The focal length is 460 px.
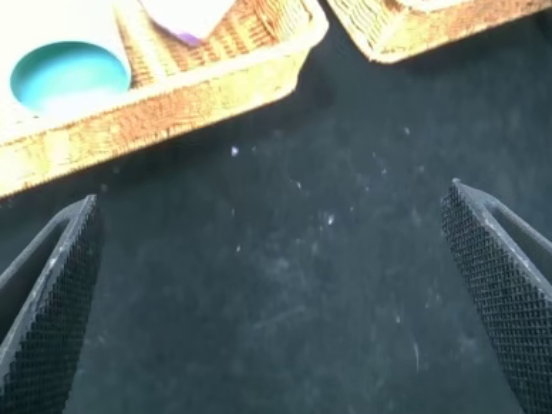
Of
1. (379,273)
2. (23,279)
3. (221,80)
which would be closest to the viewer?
(23,279)

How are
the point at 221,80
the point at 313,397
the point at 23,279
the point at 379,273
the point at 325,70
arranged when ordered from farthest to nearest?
the point at 325,70, the point at 379,273, the point at 221,80, the point at 313,397, the point at 23,279

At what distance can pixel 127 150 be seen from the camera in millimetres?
330

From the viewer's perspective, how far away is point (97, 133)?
0.291 m

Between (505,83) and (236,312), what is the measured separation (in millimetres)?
353

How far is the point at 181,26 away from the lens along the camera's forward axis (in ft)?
1.120

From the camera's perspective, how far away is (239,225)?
1.094 ft

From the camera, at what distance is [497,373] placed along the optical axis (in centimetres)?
34.4

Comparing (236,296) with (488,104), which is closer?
(236,296)

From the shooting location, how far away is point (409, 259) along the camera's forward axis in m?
0.362

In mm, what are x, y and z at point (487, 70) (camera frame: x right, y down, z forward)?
(205, -133, 470)

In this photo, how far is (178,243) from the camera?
1.033 feet

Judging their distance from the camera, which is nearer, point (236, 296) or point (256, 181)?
point (236, 296)

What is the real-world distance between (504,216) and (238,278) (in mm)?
230

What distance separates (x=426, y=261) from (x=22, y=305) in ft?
1.077

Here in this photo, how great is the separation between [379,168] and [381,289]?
102mm

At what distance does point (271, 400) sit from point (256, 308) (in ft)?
0.197

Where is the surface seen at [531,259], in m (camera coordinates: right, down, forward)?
(0.051, 0.011, 0.097)

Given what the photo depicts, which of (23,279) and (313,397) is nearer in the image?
(23,279)

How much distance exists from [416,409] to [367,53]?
30.0cm

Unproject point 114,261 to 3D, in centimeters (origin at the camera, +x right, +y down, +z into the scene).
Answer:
(-10.8, 3.6, 29.8)

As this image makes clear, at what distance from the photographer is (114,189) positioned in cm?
31.8

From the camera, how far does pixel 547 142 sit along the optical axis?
453 mm
